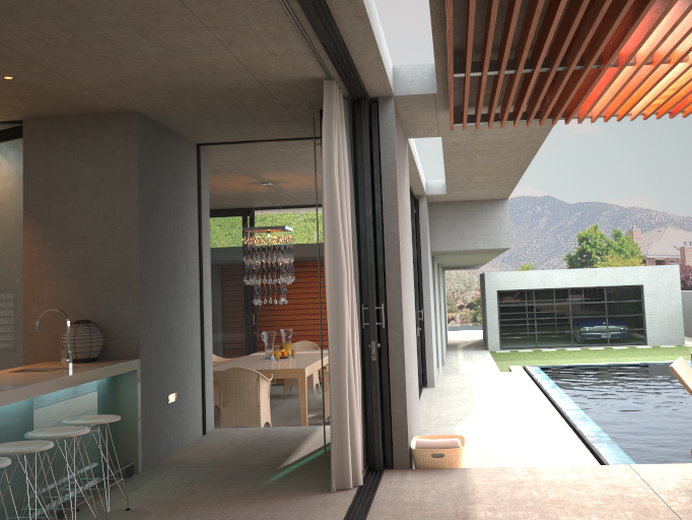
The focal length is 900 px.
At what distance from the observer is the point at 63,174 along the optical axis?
297 inches

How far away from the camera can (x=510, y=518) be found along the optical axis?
5.54 meters

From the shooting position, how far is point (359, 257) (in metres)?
7.45

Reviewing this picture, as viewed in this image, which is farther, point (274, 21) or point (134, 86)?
point (134, 86)

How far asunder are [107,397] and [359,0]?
3.94 m

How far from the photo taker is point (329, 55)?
5.77 m

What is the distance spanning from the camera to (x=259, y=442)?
8.58 metres

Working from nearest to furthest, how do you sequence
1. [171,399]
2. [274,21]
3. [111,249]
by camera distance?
[274,21]
[111,249]
[171,399]

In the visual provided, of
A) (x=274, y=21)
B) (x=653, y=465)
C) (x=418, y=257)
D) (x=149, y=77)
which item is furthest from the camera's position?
(x=418, y=257)

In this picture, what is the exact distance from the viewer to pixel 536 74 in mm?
5828

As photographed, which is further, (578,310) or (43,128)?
(578,310)

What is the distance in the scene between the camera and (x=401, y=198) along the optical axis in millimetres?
7721

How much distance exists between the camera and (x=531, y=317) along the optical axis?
32.2 m

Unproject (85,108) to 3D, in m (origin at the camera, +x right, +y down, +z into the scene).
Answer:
(-2.13, -1.24, 7.30)

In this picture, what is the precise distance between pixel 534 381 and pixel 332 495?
1032 cm

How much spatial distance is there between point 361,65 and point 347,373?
7.23 feet

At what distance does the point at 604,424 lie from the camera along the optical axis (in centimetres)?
1084

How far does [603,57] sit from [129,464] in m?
4.66

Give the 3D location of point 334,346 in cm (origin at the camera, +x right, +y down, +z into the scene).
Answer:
(-8, 62, 647)

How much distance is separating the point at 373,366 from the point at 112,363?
2.03 meters

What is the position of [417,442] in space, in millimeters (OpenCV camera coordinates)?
(566, 1431, 7189)

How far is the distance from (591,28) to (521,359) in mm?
23978

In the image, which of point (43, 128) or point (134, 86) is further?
point (43, 128)
